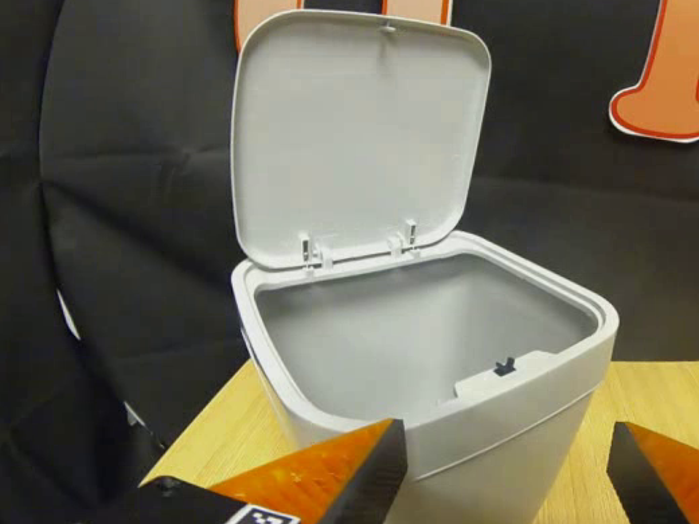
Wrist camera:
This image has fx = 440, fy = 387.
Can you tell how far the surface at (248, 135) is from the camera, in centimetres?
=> 27.8cm.
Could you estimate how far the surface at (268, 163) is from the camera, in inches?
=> 11.6in.
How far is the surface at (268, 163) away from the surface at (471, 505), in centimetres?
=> 29.6cm.
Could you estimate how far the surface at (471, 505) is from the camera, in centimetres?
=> 24.0cm.
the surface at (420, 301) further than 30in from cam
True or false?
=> False.
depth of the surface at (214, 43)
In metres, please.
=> 0.459m.
